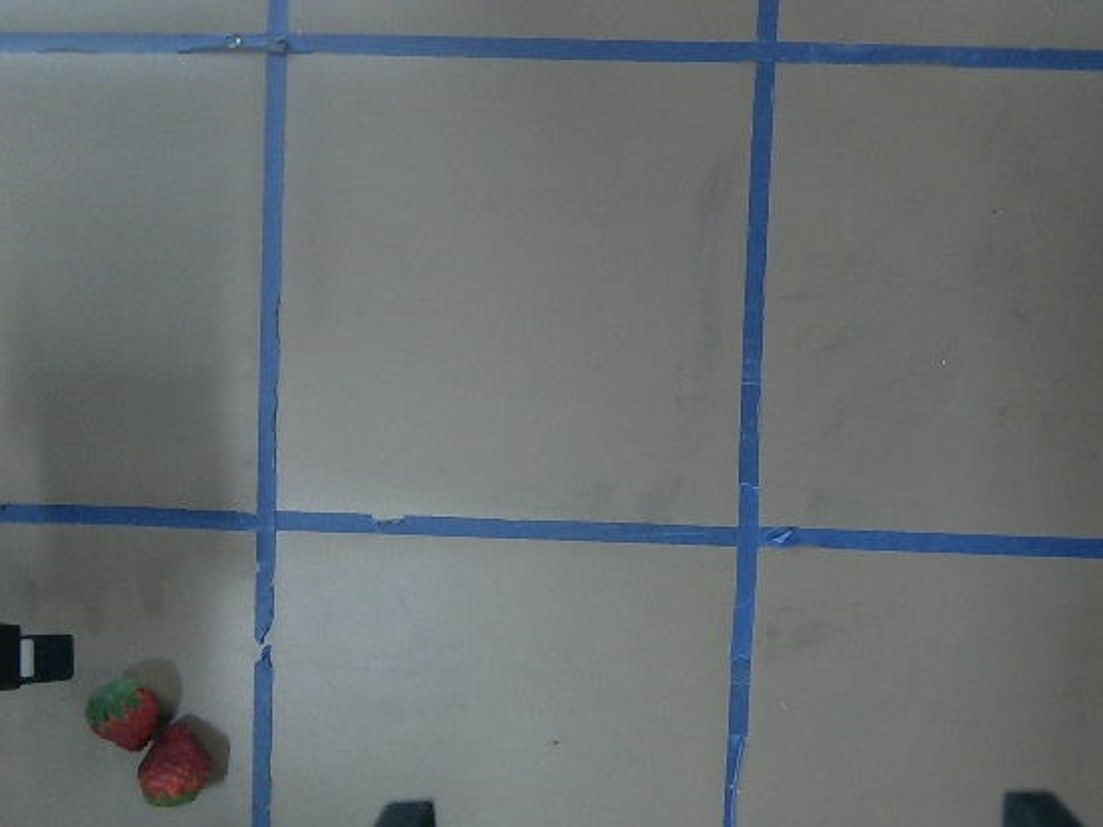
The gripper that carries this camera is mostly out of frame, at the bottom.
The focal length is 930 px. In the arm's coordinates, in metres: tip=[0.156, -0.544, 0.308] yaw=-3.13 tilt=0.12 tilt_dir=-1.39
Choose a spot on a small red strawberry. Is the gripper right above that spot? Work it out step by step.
Small red strawberry: at (123, 711)
Spot straight below the gripper: (687, 605)
Gap right in the image ~ -0.284 m
Gap up in the image ~ -0.047 m
Image right, in the arm's axes = (cos(yaw), sin(yaw)) = (cos(-3.13), sin(-3.13)) = (-1.000, -0.012)
Image up, in the arm's axes = (-sin(yaw), cos(yaw)) = (0.012, -1.000)
Move = gap right * image right + gap up * image up = -0.284 * (-1.000, -0.012) + (-0.047) * (0.012, -1.000) = (0.283, 0.050) m
Target = tip + move = (0.156, -0.544) + (0.283, 0.050) = (0.439, -0.494) m
Length of the move = sqrt(0.283**2 + 0.050**2) = 0.287 m
Lined up (within 0.02 m)? 0.287 >= 0.02, so no
